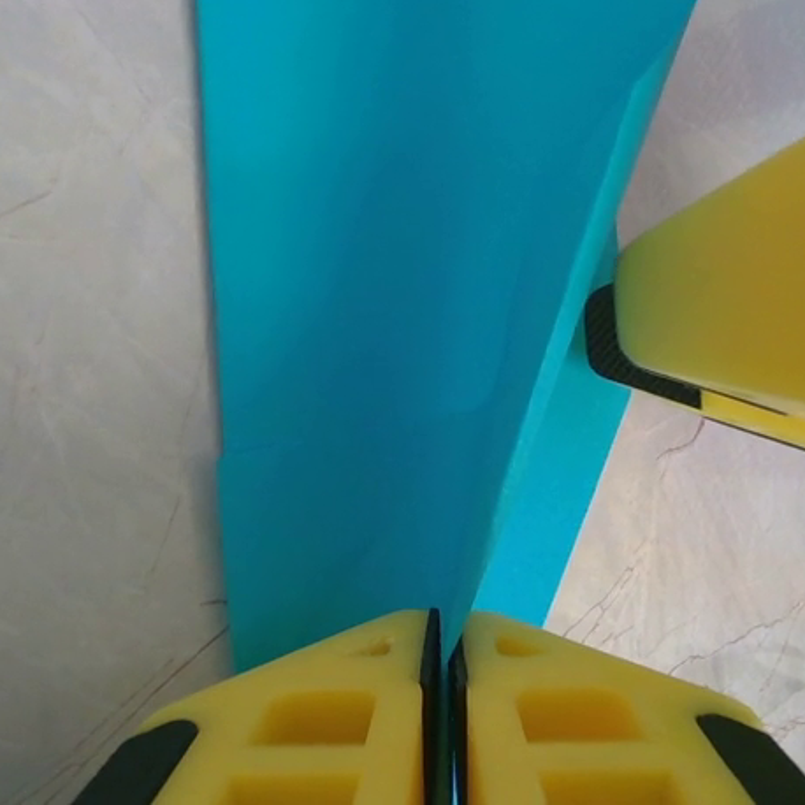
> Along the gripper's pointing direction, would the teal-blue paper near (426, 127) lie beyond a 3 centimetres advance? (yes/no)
yes
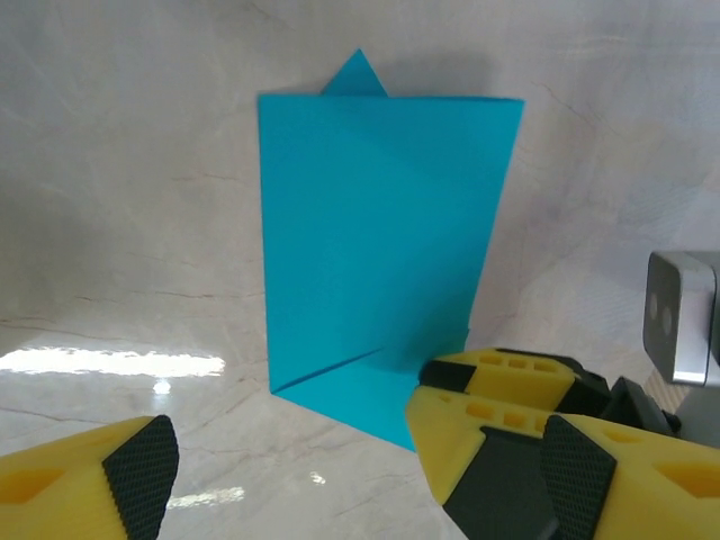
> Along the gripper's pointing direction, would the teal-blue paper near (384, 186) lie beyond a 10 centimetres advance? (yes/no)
no
